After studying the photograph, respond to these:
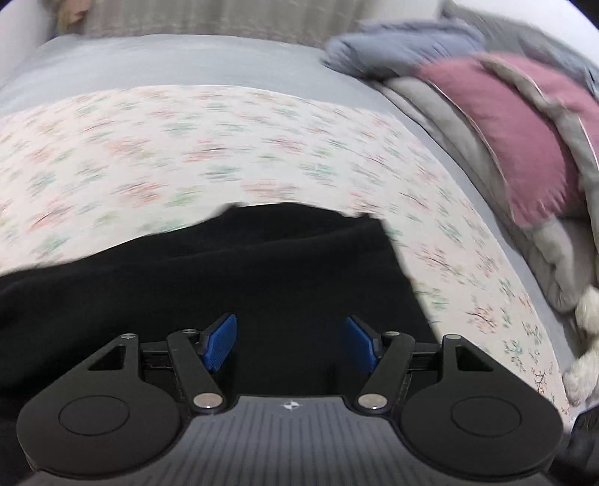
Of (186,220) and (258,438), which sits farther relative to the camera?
(186,220)

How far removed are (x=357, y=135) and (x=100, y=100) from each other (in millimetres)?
487

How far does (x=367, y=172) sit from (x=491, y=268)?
23.3cm

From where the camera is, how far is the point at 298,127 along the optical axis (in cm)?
41.9

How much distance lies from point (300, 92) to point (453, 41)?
31.63 inches

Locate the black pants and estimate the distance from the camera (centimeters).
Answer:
(210, 295), 17.3 centimeters

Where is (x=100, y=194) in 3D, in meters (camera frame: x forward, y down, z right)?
(0.243, -0.064, -0.207)

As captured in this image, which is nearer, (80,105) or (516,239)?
(80,105)

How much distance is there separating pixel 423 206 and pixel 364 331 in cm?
32.4

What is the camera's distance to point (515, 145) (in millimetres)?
348

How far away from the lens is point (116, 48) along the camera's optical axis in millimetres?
630

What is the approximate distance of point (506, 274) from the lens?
1.077 feet

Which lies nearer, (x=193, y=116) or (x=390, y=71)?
(x=193, y=116)

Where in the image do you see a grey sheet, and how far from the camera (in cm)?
[195, 62], 57.9 cm

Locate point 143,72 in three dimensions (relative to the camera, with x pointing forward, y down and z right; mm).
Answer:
(478, -428, -351)

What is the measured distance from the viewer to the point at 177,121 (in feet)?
1.164

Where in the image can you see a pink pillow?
[524,142]

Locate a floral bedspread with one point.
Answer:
[157,157]

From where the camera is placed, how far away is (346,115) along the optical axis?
52.6 centimetres

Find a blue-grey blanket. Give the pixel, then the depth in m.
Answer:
(404, 45), 0.680 m

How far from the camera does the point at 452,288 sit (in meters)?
0.282

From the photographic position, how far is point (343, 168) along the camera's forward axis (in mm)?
370
